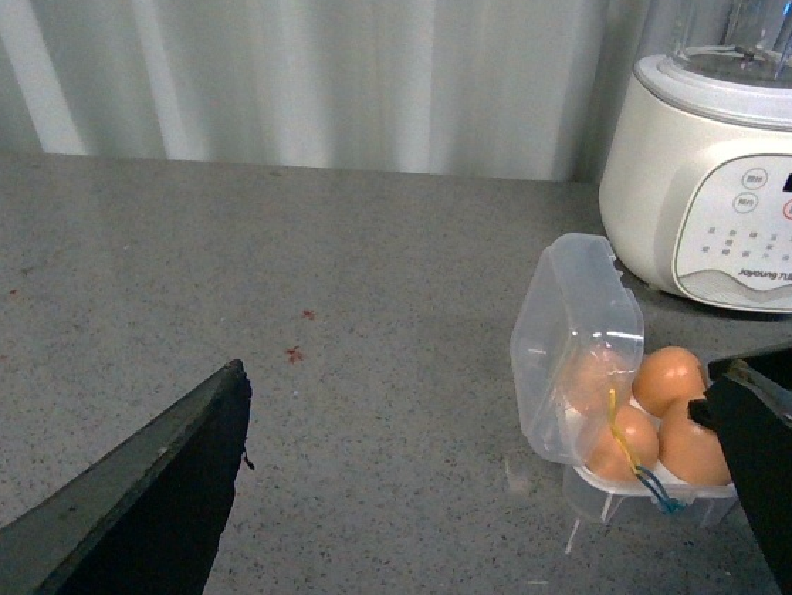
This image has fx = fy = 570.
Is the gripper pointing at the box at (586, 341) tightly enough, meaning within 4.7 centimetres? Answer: no
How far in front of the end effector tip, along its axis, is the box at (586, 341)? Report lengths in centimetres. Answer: 12.7 centimetres
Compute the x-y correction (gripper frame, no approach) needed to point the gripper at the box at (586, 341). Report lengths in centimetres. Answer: right 6.3 centimetres, down 9.0 centimetres
